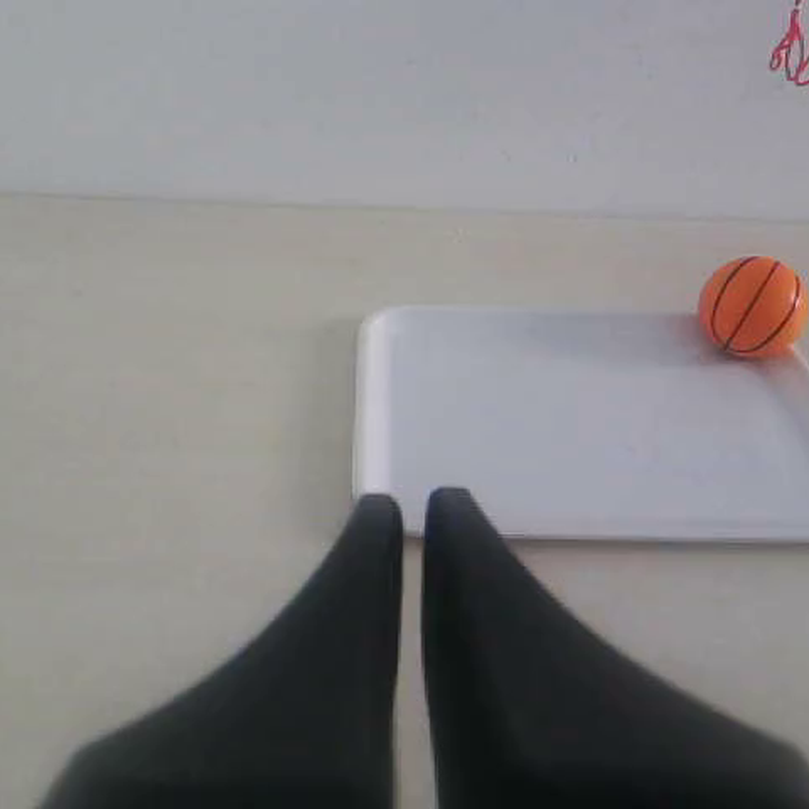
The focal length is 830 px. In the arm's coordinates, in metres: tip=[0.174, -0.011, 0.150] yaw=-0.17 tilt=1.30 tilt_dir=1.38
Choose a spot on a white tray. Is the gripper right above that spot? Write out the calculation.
White tray: pixel (619, 489)
Spot straight below the gripper: below the picture
Gap right in the picture: about 0.111 m
Gap up in the picture: about 0.213 m
Picture right, in the arm's axes = (cos(yaw), sin(yaw)) = (cos(-0.17), sin(-0.17)) = (0.986, -0.169)
Picture up, in the arm's axes = (-sin(yaw), cos(yaw)) = (0.169, 0.986)
Move = gap right * picture right + gap up * picture up = 0.111 * (0.986, -0.169) + 0.213 * (0.169, 0.986) = (0.145, 0.191) m
Goal = tip + move = (0.174, -0.011) + (0.145, 0.191) = (0.319, 0.180) m
Distance to move = sqrt(0.145^2 + 0.191^2) = 0.240 m
Lined up (within 0.02 m)? 0.240 >= 0.02, so no
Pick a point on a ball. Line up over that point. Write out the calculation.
Ball: pixel (754, 304)
Spot straight below the gripper: below the picture
Gap right in the picture: about 0.202 m
Gap up in the picture: about 0.326 m
Picture right, in the arm's axes = (cos(yaw), sin(yaw)) = (cos(-0.17), sin(-0.17)) = (0.986, -0.169)
Picture up, in the arm's axes = (-sin(yaw), cos(yaw)) = (0.169, 0.986)
Move = gap right * picture right + gap up * picture up = 0.202 * (0.986, -0.169) + 0.326 * (0.169, 0.986) = (0.254, 0.287) m
Goal = tip + move = (0.174, -0.011) + (0.254, 0.287) = (0.428, 0.276) m
Distance to move = sqrt(0.254^2 + 0.287^2) = 0.383 m
Already lined up (within 0.02 m)? 0.383 >= 0.02, so no
